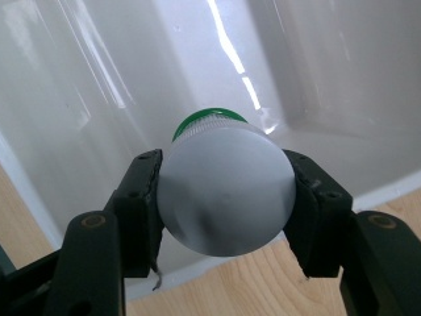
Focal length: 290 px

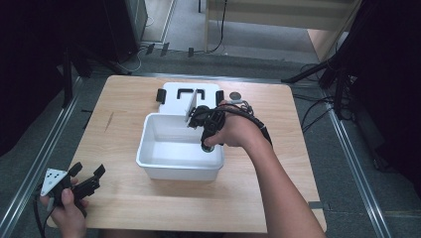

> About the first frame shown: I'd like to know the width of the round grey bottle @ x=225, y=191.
About 4.0 cm
